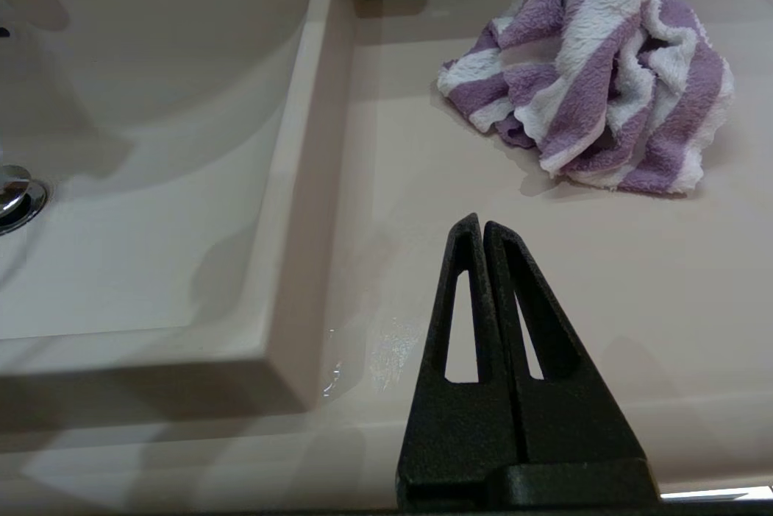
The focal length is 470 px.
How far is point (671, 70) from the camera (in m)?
0.250
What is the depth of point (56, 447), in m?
0.212
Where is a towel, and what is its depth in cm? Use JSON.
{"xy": [595, 79], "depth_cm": 23.7}
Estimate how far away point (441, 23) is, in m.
0.382
